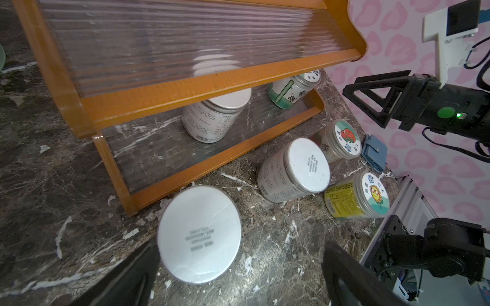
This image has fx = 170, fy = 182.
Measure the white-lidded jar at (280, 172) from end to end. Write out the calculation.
Actual span ≈ 12.4 cm
Opposite edges: (256, 179), (326, 160)
Apparent span = √((326 − 256)² + (179 − 160)²) = 73 px
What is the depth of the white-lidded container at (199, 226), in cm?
16.6
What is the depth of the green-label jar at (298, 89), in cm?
35.7
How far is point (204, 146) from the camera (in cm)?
31.0
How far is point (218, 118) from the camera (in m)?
0.239
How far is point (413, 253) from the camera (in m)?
0.352
